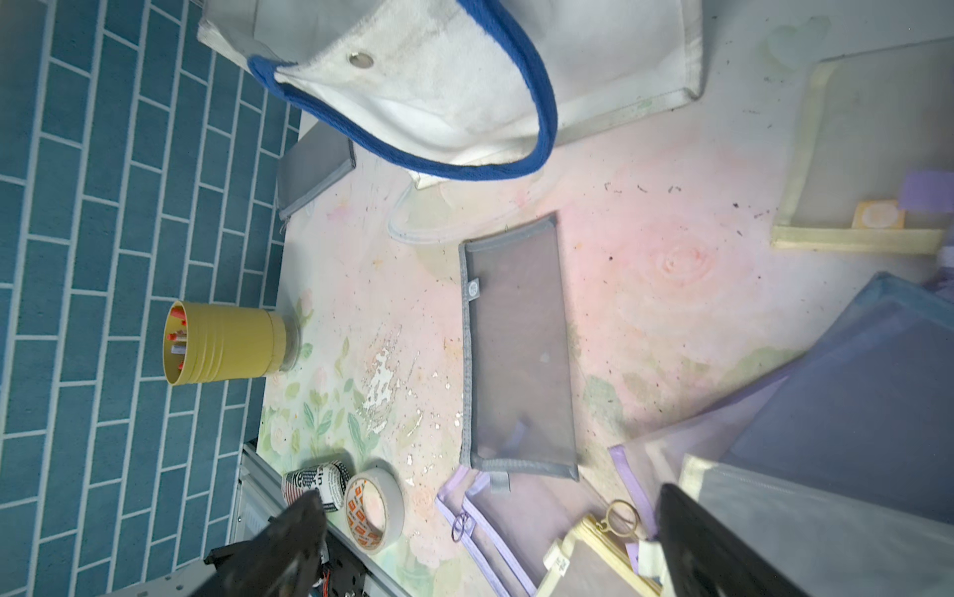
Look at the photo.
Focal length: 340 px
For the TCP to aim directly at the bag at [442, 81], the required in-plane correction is 2.6 cm to the left and 11.2 cm up.
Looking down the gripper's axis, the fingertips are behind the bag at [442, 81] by 18.0 cm.
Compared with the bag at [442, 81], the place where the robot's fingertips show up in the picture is lower.
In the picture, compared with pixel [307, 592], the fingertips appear higher.
